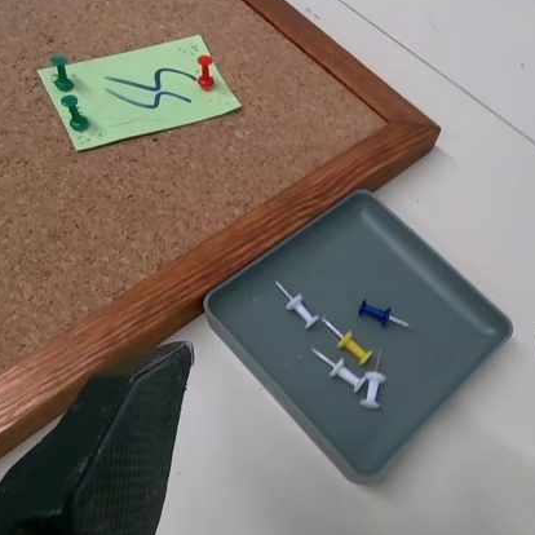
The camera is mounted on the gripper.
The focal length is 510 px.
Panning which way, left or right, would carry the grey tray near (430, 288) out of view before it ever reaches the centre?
left
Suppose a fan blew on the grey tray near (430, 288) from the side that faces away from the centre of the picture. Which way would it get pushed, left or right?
left
